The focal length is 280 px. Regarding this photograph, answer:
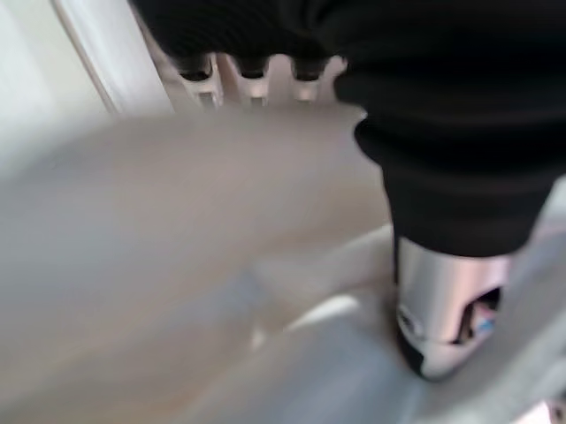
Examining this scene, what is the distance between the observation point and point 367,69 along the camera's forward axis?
0.202ft

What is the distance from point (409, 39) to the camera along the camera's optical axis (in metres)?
0.05

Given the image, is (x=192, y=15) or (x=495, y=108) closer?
(x=495, y=108)

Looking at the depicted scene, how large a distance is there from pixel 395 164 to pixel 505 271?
0.182 feet

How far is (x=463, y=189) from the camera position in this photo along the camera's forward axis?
0.06 m

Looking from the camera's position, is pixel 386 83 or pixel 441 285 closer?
pixel 386 83

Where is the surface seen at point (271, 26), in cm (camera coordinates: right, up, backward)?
(-0.5, 5.7, -7.8)

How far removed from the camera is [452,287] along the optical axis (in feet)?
0.29

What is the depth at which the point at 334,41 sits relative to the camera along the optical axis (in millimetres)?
62

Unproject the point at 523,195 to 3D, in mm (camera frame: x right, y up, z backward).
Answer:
(49, 7, -58)

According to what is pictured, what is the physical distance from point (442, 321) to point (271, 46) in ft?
0.34

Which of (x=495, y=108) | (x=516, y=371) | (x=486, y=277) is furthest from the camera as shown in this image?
(x=516, y=371)

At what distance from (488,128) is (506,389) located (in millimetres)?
116

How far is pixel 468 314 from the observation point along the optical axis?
9.0cm

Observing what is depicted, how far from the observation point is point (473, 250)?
0.219 feet

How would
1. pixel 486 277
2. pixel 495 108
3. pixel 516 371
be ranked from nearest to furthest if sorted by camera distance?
1. pixel 495 108
2. pixel 486 277
3. pixel 516 371

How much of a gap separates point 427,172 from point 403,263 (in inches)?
1.85

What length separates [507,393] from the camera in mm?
115

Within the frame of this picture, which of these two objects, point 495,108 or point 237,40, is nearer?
point 495,108

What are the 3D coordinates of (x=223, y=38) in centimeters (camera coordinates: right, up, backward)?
(-2.1, 5.9, -8.7)

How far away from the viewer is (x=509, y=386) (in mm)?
116

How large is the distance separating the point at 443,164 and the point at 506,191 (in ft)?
0.04
